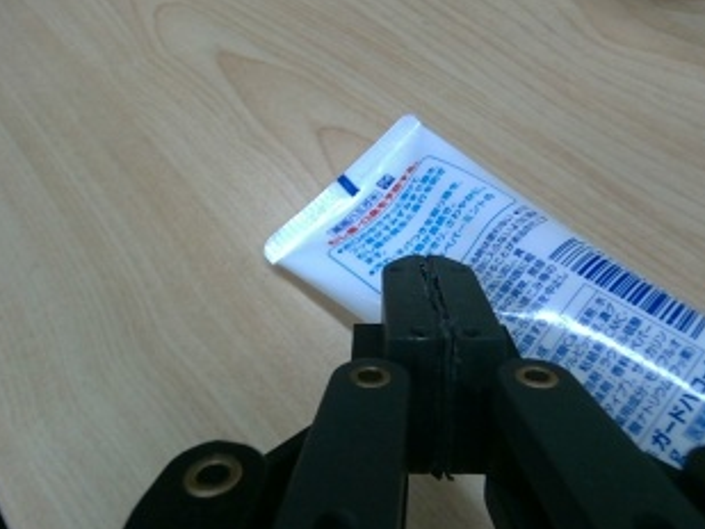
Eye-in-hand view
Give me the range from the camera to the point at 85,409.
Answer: The point at 85,409 sits 13.4 centimetres from the camera.
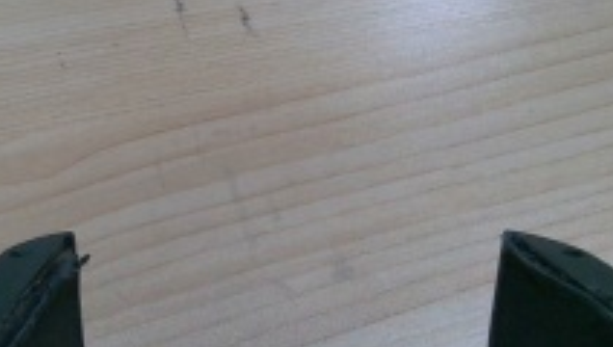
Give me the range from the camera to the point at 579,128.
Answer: The point at 579,128 sits 19.9 centimetres from the camera.
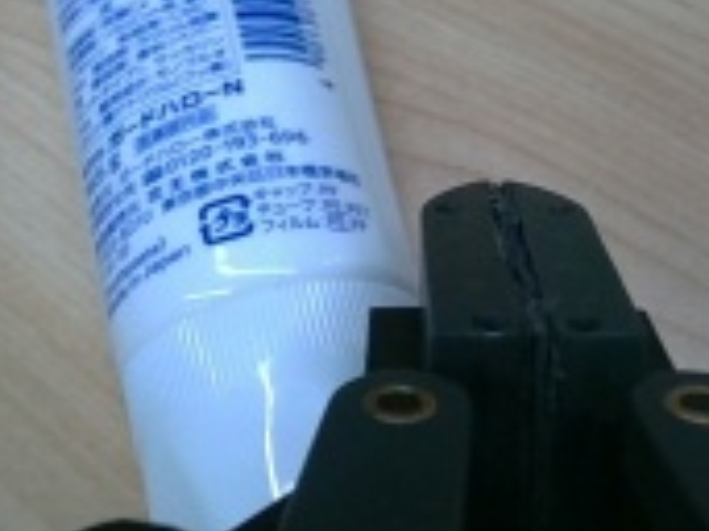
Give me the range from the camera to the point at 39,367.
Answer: The point at 39,367 sits 14.4 centimetres from the camera.
